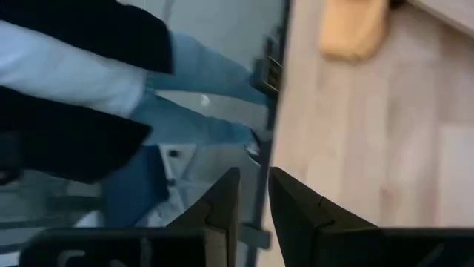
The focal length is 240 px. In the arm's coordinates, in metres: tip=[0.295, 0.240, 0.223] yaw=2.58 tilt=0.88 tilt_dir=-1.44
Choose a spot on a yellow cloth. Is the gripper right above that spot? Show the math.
Yellow cloth: pixel (354, 19)
Going straight down, the gripper lands at: (364, 192)
Error right in the image ≈ 0.023 m, after correcting for the viewing angle (in raw pixels, the point is left of the landing spot)
Error up in the image ≈ 0.213 m
Image right, in the arm's axes = (cos(yaw), sin(yaw)) = (cos(2.58), sin(2.58)) = (-0.846, 0.533)
Image up, in the arm's axes = (-sin(yaw), cos(yaw)) = (-0.533, -0.846)
Move = error right * image right + error up * image up = 0.023 * (-0.846, 0.533) + 0.213 * (-0.533, -0.846) = (-0.133, -0.168) m
New position = tip + move = (0.295, 0.240) + (-0.133, -0.168) = (0.162, 0.072) m
Length of the move = sqrt((-0.133)^2 + (-0.168)^2) = 0.214 m
Lined up (within 0.02 m)? 0.214 >= 0.02, so no
